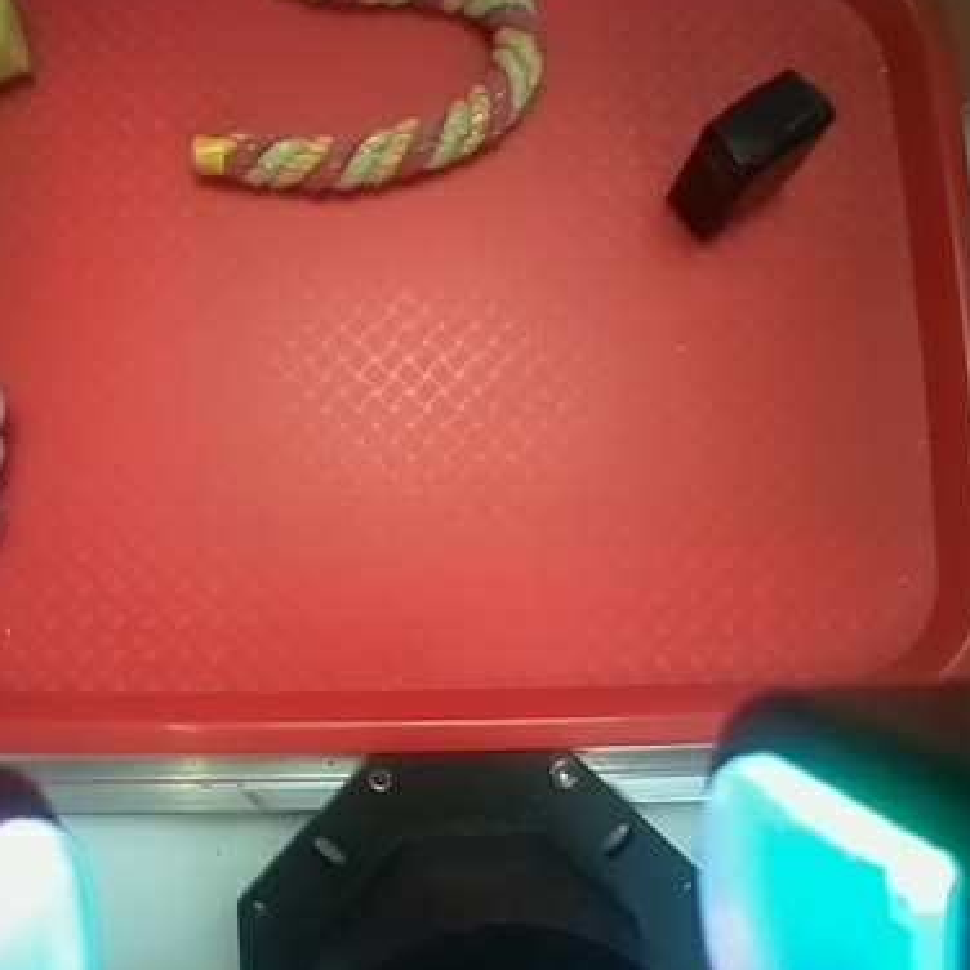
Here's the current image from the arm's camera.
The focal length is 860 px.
Need depth of the small upright rectangular box from the camera. (in centimeters)
Roughly 26.1 centimetres from the viewpoint.
Length of the small upright rectangular box (longest side)? (in centimeters)
It measures roughly 5.8 centimetres.
